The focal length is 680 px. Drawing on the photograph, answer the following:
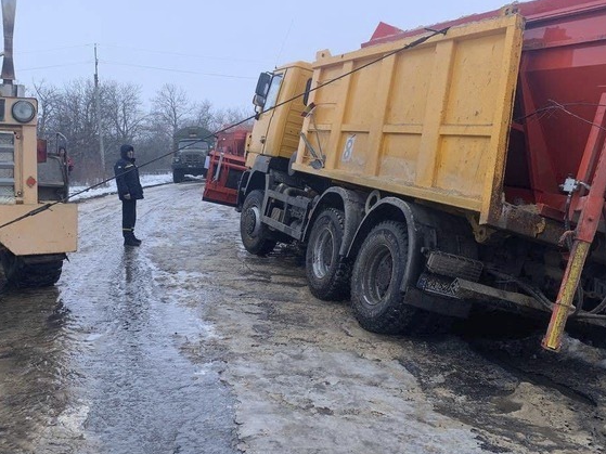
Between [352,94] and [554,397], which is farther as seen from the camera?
[352,94]

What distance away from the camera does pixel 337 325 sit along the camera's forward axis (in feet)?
20.8

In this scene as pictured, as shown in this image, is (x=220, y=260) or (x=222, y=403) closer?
(x=222, y=403)

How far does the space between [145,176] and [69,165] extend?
31.9 metres

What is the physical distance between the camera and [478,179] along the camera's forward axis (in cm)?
525

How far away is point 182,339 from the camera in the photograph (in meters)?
5.57

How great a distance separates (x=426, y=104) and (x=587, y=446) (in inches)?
128

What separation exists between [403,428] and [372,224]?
2.91 m

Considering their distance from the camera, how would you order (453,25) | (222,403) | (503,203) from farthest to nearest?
(453,25) > (503,203) > (222,403)

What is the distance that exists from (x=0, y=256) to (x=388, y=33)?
5.28 m

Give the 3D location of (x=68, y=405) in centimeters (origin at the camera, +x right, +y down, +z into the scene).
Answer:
(-143, 109, 412)

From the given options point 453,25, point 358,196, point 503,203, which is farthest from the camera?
point 358,196

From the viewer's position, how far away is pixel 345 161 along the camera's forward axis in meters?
7.61

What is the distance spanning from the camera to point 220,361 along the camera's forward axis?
5.01 meters

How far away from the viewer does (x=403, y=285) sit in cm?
565

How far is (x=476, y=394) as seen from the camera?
4757mm

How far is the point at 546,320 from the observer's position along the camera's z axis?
246 inches

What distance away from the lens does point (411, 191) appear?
605 cm

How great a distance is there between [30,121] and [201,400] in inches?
151

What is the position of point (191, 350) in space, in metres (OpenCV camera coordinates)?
(-0.87, 0.97, 5.28)

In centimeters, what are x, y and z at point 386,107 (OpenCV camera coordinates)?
(84, -120, 679)

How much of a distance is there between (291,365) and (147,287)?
9.70ft

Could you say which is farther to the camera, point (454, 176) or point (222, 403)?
point (454, 176)
